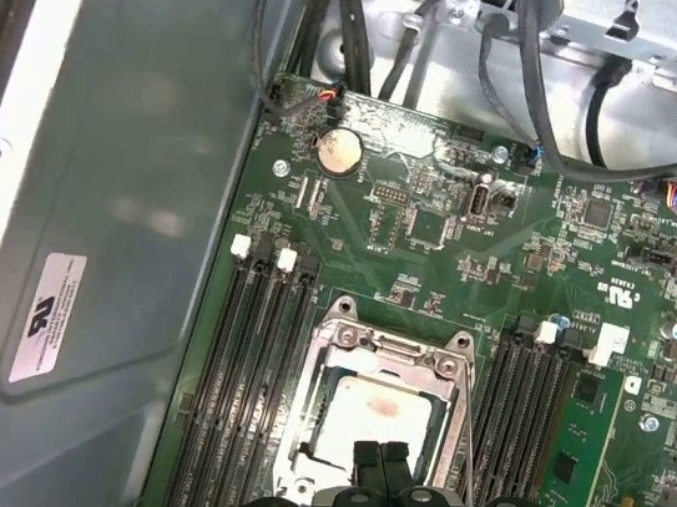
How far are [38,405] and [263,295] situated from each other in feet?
0.363

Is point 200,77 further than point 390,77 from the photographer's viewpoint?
No

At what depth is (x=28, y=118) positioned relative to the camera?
0.080 metres

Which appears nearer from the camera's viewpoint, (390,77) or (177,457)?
(177,457)

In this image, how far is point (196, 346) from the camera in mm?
224

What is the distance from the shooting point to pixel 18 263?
10.0 cm

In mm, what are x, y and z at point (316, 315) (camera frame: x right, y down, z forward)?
(-10, 28, 224)

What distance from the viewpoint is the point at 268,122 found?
0.231 m

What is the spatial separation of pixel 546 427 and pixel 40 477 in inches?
7.57

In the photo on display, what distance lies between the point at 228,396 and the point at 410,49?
0.616 feet

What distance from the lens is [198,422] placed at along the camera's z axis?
0.217 meters

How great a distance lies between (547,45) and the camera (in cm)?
24.5

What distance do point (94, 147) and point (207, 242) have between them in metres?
0.104

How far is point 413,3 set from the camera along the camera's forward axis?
0.822 ft

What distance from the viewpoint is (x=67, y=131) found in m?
0.105

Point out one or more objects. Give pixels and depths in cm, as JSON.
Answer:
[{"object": "case wall", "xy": [106, 243], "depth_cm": 13.3}, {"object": "cpu cover", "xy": [337, 343], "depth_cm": 21.7}]

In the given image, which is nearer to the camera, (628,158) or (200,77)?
(200,77)

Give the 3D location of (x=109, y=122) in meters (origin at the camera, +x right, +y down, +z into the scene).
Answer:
(-0.054, -0.031, 0.119)
